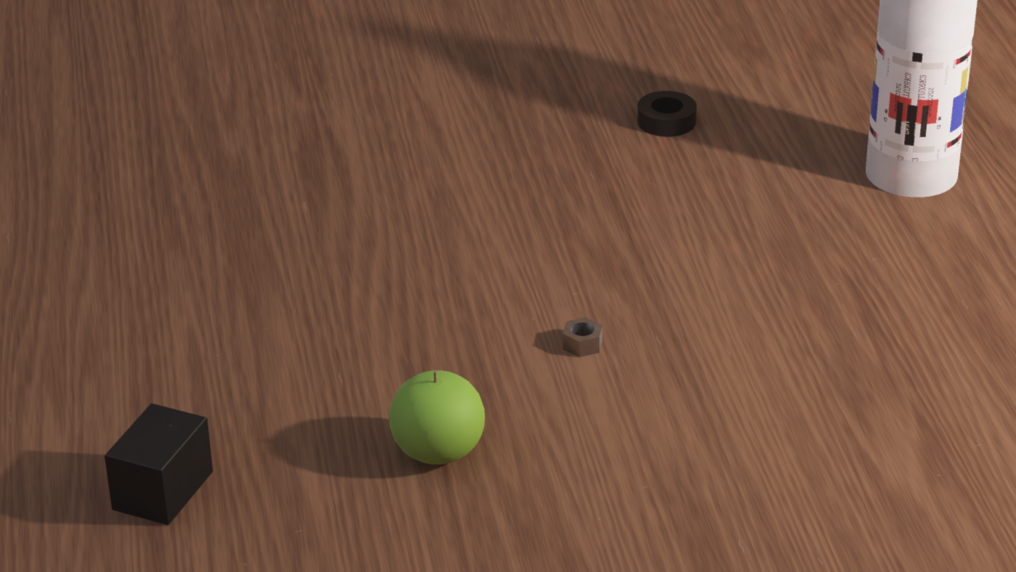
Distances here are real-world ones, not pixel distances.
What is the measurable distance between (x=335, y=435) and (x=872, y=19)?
89.5 centimetres

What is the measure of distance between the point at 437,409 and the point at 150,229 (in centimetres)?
46.7

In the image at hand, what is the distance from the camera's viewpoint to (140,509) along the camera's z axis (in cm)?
186.0

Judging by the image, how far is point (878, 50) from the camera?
2.194 metres

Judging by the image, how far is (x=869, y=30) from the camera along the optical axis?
251.7cm

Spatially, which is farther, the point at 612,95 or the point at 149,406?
the point at 612,95

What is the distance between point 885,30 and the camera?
2.170 metres

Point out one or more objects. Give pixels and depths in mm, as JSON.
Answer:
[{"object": "nut", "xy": [582, 337], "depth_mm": 2032}]

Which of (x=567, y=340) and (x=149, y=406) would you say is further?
(x=567, y=340)

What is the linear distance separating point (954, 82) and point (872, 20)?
37.0 cm

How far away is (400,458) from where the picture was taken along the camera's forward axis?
1924mm

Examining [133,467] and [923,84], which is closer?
[133,467]

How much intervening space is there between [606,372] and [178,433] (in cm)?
38.0

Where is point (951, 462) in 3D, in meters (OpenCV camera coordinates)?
(0.360, 0.143, 1.909)

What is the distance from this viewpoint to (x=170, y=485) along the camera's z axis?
1.846 meters

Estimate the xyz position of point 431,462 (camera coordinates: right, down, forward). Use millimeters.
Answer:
(-62, 142, 1896)

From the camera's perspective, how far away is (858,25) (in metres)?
2.529

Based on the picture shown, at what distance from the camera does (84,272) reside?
2.155 metres
